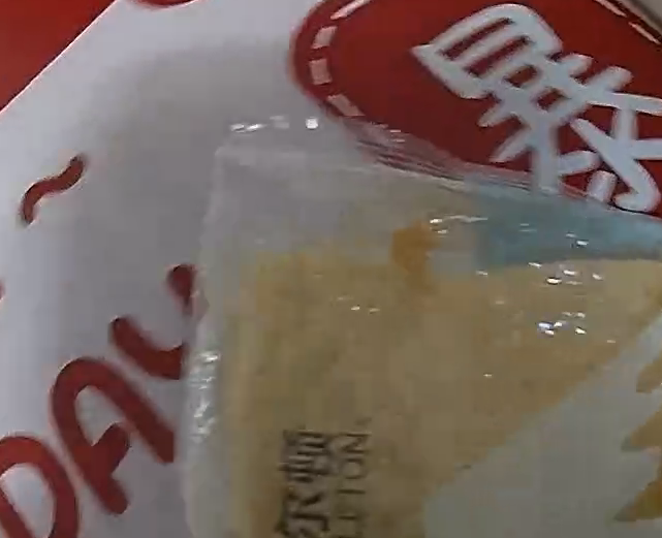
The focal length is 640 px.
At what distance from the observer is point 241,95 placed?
0.15 m

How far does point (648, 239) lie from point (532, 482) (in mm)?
47

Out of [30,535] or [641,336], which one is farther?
[30,535]

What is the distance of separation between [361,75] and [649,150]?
7.1cm

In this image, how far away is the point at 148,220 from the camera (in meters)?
0.14

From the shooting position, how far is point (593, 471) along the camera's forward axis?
84mm

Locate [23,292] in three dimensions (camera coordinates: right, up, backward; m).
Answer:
(-0.069, -0.001, -0.131)

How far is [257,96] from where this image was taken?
147mm

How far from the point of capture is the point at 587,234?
0.10m

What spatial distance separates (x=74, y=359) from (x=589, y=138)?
0.12 m

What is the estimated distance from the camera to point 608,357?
89 millimetres

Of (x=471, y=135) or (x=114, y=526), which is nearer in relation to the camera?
(x=114, y=526)

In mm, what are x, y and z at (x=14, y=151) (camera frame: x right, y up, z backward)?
(-81, 33, -146)

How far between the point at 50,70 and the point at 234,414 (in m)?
0.12

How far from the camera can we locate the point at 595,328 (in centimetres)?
9.1

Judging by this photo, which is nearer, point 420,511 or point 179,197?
point 420,511

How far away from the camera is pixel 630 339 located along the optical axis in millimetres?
90
